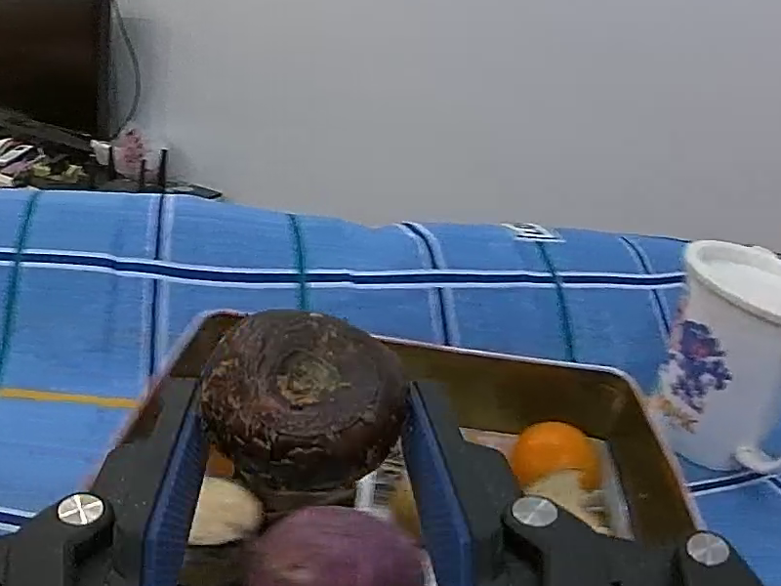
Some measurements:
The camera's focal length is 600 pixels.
Suppose the white printed mug and a cup placed at the exact middle of the image trade positions. Which way does the cup travel, right or left? right
From the viewpoint of someone facing the lens, which side is the dark brown round fruit near (x=303, y=398) on when compared to the white printed mug, right or left? right
When a scanner sweeps this picture from top to bottom, does it reach the small orange fruit near (x=547, y=447) later than the white printed mug? yes
If the image were rotated 90 degrees clockwise, would the small orange fruit near (x=547, y=447) be below or above the dark brown round fruit near (x=303, y=398)? below
Does hugging the right side of the frame give less or more clearance from the small orange fruit near (x=547, y=447) than hugging the left side? less
Looking from the bottom of the picture upward, is the white printed mug seen earlier than the small orange fruit near (x=547, y=447)? no
